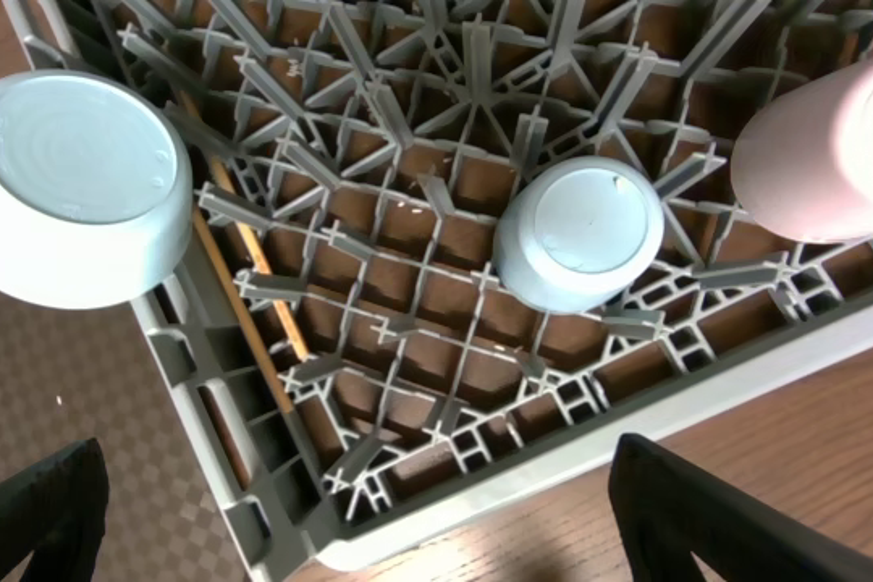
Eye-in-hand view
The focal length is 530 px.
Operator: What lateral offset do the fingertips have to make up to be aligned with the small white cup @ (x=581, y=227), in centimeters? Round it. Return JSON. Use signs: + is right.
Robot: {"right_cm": 9}
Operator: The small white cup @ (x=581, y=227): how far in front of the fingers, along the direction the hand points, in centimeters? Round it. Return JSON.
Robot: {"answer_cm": 13}
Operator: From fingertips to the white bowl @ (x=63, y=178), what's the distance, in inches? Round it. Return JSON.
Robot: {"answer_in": 8}
